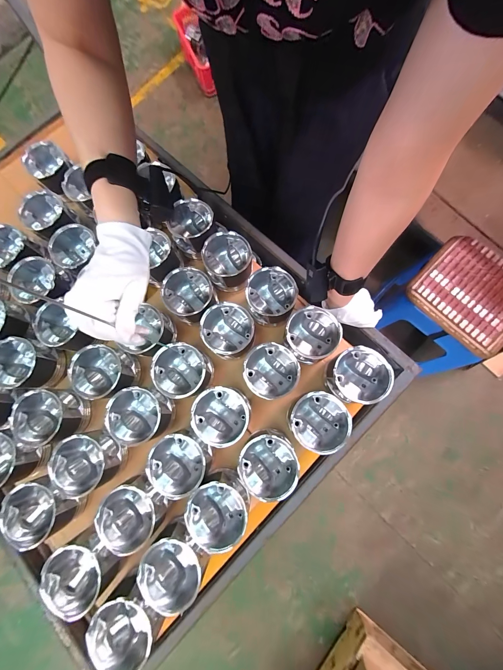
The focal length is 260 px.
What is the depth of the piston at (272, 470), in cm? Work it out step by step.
Edges: (266, 430), (266, 502)
Physical size ≈ 12.3 cm
Apparent size = 502 - 430 = 72 px
Depth = focal length × physical size / apparent size = 260 × 12.3 / 72 = 44.4 cm
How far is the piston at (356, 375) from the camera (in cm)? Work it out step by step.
Edges: (325, 375), (394, 375)
Physical size ≈ 12.2 cm
Apparent size = 394 - 325 = 69 px
Depth = focal length × physical size / apparent size = 260 × 12.2 / 69 = 46.0 cm
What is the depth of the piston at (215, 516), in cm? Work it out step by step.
Edges: (214, 480), (214, 554)
Physical size ≈ 12.4 cm
Apparent size = 554 - 480 = 74 px
Depth = focal length × physical size / apparent size = 260 × 12.4 / 74 = 43.6 cm
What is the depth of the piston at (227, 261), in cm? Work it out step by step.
Edges: (227, 231), (227, 291)
Physical size ≈ 12.3 cm
Apparent size = 291 - 231 = 60 px
Depth = focal length × physical size / apparent size = 260 × 12.3 / 60 = 53.3 cm
